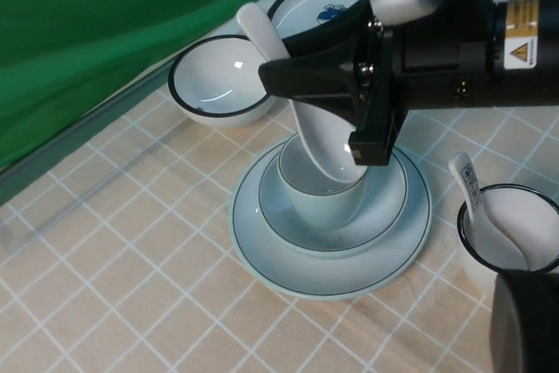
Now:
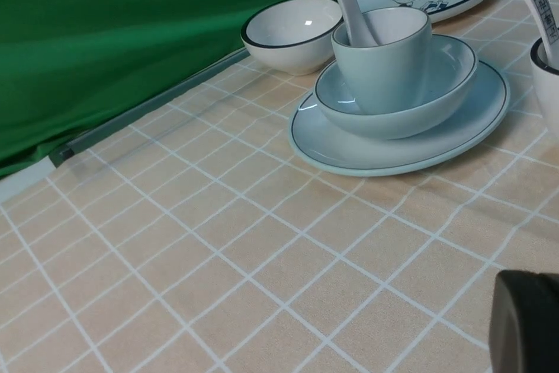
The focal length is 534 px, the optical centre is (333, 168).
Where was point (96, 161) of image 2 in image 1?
[21, 225]
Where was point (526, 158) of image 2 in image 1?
[442, 279]
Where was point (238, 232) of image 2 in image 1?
[189, 343]
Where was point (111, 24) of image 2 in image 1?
[17, 58]
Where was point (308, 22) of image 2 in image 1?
[238, 63]
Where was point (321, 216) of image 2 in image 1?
[267, 331]
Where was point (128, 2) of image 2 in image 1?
[35, 33]
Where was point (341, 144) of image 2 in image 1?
[282, 244]
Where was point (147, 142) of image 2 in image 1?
[73, 201]
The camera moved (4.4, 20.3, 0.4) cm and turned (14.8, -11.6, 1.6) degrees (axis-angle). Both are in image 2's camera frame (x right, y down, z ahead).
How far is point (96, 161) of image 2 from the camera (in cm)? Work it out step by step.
Match in image 1: (21, 225)
Lens distortion: small
Corrected for the turn = (21, 225) rotated by (-14.8, 11.6, -1.6) degrees = (142, 367)
Shift in y = 367 - 161 = 206 px
Pixels from centre = 367 - 168 = 199 px
Depth = (focal length * move down - pixels from centre * move ahead) / shift = (534 * 20.3 - 199 * 0.4) / 206 = (10840.2 - 79.6) / 206 = 10760.6 / 206 = 52.2 cm
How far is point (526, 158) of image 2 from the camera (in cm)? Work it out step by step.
Match in image 1: (442, 279)
Lens distortion: small
Corrected for the turn = (442, 279) rotated by (-14.8, 11.6, -1.6) degrees = (585, 444)
Shift in y = 444 - 158 = 286 px
Pixels from centre = 444 - 168 = 276 px
Depth = (focal length * move down - pixels from centre * move ahead) / shift = (534 * 20.3 - 276 * 0.4) / 286 = (10840.2 - 110.4) / 286 = 10729.8 / 286 = 37.5 cm
